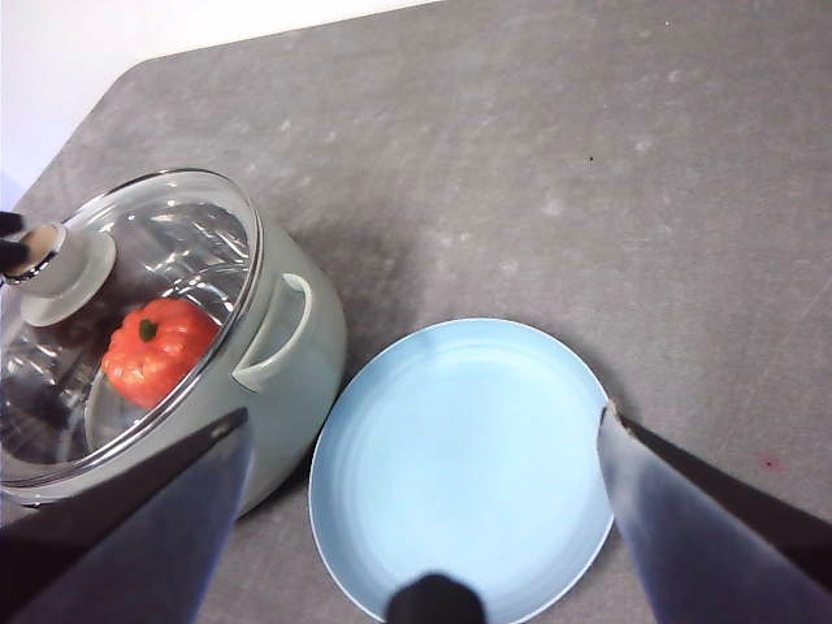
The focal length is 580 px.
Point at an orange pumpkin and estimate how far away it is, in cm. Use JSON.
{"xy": [163, 337], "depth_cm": 39.3}
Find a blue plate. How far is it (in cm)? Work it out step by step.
Position in the image: (455, 464)
Edge pixels: (460, 320), (460, 580)
Span in pixels = 580 - 320 = 260 px
Physical span ≈ 16.8 cm
Distance = focal length × physical span / span in pixels = 580 × 16.8 / 260 = 37.5 cm
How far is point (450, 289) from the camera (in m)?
0.470
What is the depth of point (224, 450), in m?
0.112
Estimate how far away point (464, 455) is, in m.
0.385
